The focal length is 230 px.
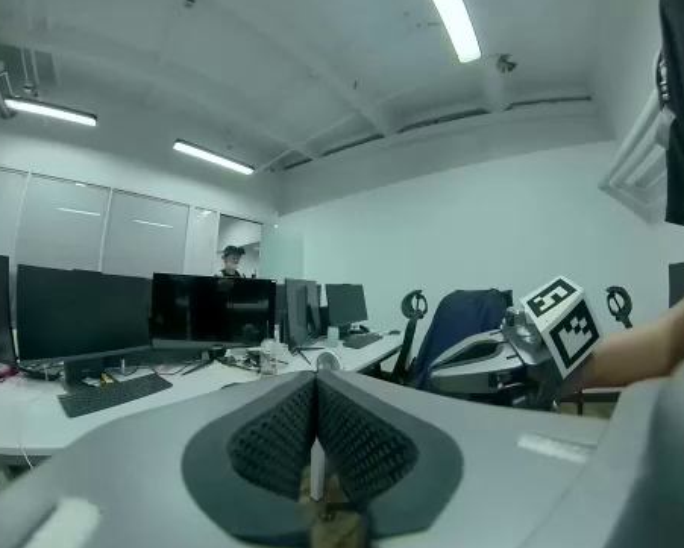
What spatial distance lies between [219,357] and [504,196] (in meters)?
3.175

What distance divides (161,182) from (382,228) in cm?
338.4

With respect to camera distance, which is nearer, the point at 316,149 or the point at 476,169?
the point at 476,169

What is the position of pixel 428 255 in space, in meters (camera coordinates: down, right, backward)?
(-0.220, 1.088, -2.805)

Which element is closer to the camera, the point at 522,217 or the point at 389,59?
the point at 389,59

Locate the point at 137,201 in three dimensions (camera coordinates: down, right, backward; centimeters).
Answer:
(-100.4, -288.6, -240.3)

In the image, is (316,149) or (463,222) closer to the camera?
(463,222)

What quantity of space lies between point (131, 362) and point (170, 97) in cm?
342.8

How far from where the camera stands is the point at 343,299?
182.7 cm

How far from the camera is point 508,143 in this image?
2.303 meters

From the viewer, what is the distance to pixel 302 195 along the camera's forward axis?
13.432 feet

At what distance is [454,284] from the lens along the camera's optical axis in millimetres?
2616

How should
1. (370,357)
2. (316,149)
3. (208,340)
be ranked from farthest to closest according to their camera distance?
(316,149), (370,357), (208,340)

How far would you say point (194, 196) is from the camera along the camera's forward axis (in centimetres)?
309.2

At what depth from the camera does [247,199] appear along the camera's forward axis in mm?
3890

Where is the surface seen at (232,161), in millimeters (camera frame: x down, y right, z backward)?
(-1577, -1516, -2759)

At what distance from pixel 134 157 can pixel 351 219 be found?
3440 mm

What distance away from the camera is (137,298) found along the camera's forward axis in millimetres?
773

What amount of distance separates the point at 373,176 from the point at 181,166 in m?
3.073

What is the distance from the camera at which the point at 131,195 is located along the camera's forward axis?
2.321m

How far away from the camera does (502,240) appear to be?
2349 mm

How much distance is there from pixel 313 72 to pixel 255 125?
1.253 metres

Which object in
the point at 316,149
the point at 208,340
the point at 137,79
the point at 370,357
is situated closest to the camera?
the point at 208,340
